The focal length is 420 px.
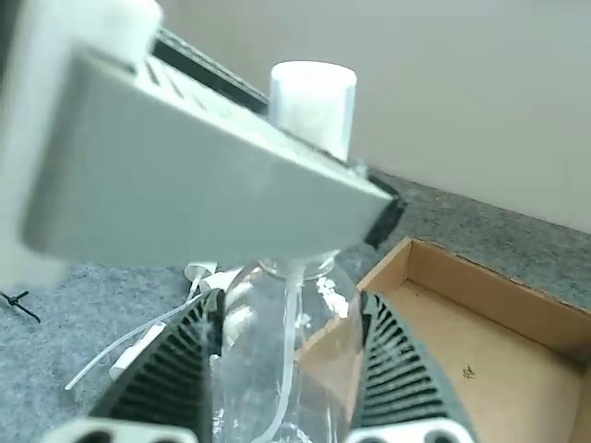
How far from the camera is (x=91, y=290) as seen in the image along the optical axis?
321mm

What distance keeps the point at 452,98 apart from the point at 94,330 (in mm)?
381

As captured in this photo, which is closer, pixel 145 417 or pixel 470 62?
pixel 145 417

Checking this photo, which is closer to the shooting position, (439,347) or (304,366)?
(304,366)

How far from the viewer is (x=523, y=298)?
29.4cm

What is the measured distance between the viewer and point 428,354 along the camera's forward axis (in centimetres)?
9.5

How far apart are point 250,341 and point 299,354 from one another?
13 mm

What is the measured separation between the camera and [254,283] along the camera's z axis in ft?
0.370

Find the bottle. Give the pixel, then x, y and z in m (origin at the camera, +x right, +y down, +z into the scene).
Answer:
(309, 337), at (0.001, 0.030, 0.108)

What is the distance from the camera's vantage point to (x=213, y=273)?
0.326 m

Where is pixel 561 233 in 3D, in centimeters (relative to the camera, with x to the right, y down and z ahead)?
(25.3, 1.2, 41.3)

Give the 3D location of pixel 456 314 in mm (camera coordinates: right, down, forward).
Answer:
(115, 70, 319)

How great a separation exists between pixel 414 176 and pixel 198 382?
43.1 centimetres

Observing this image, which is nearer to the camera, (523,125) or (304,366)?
(304,366)

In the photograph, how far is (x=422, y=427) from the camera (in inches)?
2.92

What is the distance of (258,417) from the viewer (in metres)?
0.117

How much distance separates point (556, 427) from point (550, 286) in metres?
0.137

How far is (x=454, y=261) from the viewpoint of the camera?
1.031ft
